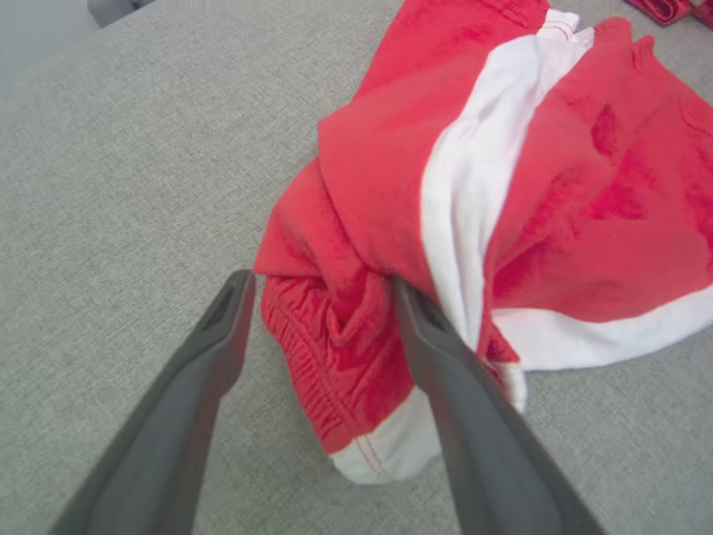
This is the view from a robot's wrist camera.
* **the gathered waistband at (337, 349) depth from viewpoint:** 11.3 centimetres
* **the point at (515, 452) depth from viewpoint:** 6.1 centimetres
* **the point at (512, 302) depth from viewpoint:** 15.3 centimetres
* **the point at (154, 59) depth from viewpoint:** 22.3 centimetres
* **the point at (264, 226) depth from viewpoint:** 17.8 centimetres
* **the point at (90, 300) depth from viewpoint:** 16.3 centimetres
